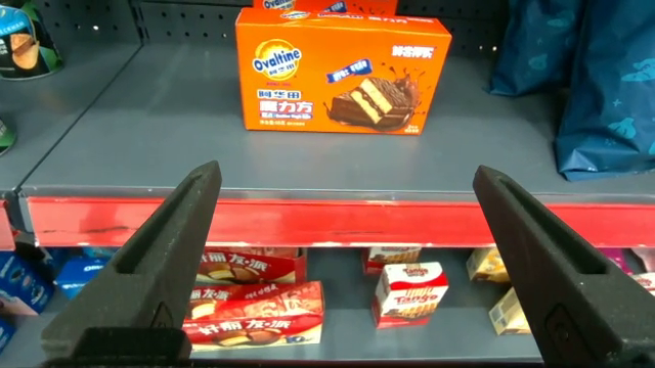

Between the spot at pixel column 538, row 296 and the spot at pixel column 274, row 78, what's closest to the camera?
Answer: the spot at pixel column 538, row 296
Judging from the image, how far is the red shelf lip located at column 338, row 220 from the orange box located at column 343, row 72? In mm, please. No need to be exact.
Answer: about 128 mm
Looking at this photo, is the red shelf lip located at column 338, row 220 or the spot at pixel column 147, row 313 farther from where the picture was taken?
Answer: the red shelf lip located at column 338, row 220
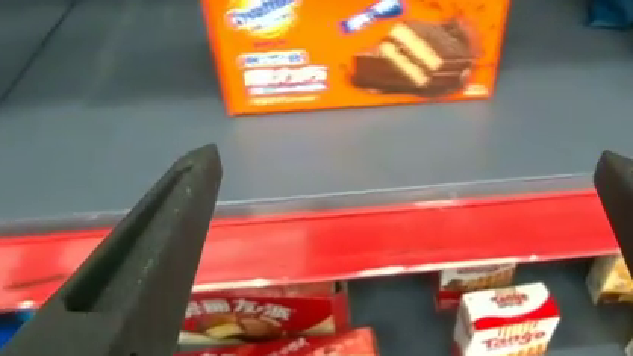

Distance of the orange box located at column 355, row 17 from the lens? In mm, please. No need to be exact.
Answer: about 290 mm
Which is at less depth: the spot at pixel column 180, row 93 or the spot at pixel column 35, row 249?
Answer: the spot at pixel column 35, row 249
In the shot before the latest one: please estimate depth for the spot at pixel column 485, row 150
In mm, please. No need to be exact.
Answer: about 328 mm
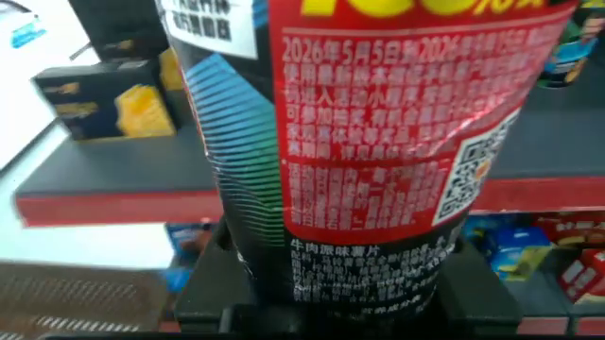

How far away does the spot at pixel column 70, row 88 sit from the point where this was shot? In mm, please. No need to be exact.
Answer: about 372 mm
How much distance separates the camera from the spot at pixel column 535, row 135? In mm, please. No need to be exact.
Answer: about 415 mm
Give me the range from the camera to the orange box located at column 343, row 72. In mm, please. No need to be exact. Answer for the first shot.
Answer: about 291 mm
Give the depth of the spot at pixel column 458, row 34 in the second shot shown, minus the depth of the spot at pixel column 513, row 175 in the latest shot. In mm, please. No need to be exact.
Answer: -68 mm
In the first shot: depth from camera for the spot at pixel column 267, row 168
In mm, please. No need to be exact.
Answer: about 291 mm
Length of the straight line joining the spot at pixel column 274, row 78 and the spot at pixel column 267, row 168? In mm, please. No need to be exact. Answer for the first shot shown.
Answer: about 79 mm
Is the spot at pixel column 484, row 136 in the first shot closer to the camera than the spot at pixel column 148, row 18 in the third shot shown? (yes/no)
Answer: yes
